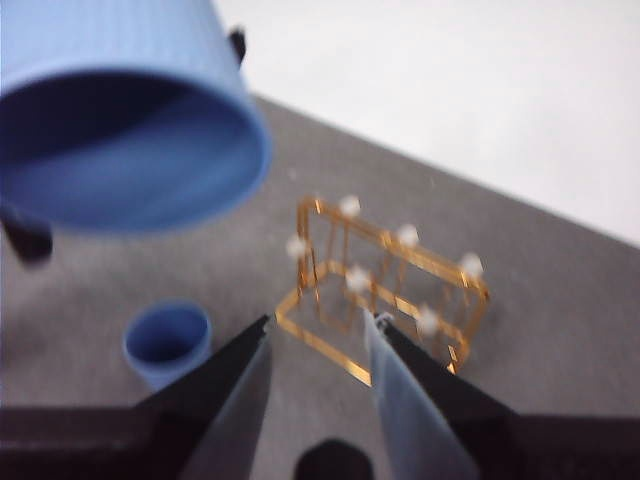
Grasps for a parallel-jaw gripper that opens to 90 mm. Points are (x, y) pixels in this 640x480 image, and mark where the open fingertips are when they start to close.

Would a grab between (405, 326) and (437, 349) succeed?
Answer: Yes

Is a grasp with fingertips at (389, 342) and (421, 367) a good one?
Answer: No

